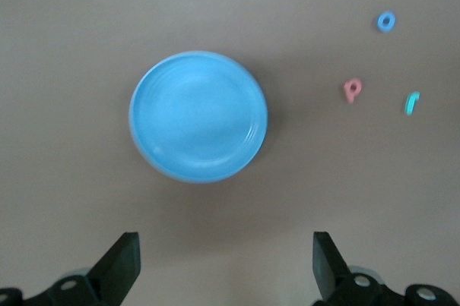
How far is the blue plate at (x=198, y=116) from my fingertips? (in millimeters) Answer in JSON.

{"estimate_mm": 300}

